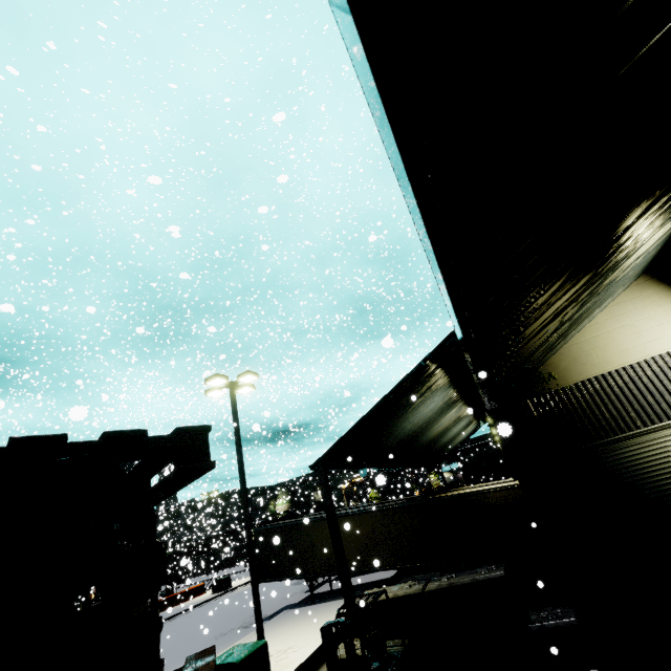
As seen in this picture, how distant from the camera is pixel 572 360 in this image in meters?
9.24

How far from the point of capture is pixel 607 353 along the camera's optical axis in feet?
29.4

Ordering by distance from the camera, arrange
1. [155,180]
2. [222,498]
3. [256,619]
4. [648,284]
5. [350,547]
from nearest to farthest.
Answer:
[155,180]
[648,284]
[256,619]
[350,547]
[222,498]

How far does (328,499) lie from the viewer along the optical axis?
1091 centimetres

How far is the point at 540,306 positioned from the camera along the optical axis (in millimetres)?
5016

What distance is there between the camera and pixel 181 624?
24.3 meters

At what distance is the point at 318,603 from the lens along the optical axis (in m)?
17.7

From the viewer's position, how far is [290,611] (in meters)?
17.6

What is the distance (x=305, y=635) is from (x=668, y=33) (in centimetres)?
1795

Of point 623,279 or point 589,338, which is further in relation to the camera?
point 589,338

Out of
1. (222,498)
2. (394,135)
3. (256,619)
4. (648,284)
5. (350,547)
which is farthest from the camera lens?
(222,498)

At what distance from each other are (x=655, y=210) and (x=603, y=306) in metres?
4.34

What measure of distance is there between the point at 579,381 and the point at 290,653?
43.0 feet

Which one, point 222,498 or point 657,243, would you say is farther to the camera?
point 222,498

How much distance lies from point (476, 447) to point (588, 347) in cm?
7021

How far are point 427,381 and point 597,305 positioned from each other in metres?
5.53

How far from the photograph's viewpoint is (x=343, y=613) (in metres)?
6.96

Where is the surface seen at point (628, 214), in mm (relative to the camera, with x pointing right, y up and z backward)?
(3944, 1630, -4516)

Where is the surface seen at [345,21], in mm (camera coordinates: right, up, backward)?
(37, 1157, -1236)

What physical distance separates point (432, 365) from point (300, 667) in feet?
34.3

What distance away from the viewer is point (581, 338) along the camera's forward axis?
30.6 feet

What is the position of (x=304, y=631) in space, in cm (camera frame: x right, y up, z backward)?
(-127, -1213, -1374)

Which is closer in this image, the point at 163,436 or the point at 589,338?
the point at 163,436
